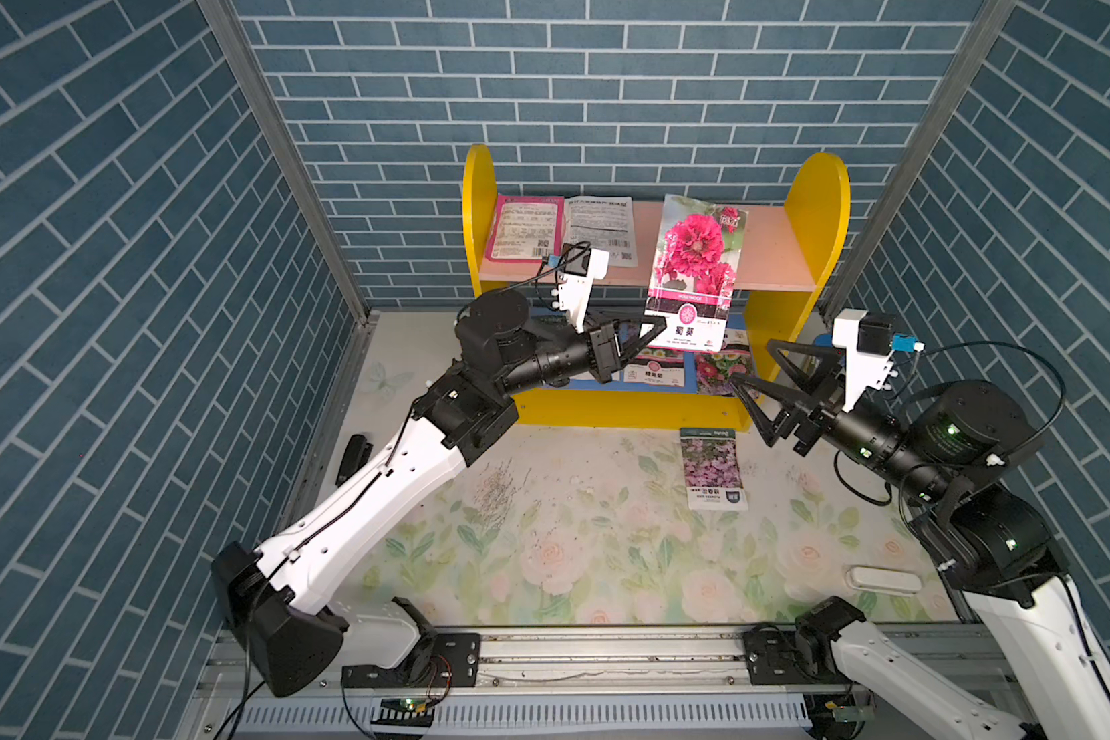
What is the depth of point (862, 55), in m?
0.83
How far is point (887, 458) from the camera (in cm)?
45.4
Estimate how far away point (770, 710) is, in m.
0.72
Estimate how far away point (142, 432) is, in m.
0.63
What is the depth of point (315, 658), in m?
0.43
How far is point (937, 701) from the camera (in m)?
0.53
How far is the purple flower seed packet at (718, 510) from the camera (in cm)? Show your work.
Actual span ~ 10.9 cm
Opposite edges: (688, 510), (747, 511)
Span in pixels = sqrt((747 - 688)**2 + (511 - 510)**2) = 59 px
Focal length ~ 490 px
Depth = focal length * actual span / span in pixels = 490 * 10.9 / 59 = 90.5 cm
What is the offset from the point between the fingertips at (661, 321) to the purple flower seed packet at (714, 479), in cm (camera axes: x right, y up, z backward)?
16.2, -27.8, -36.7
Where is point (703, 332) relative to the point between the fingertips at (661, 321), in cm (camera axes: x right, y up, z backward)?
5.4, -1.2, -2.1
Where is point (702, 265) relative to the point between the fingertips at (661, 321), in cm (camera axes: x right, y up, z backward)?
4.7, 6.6, -0.2
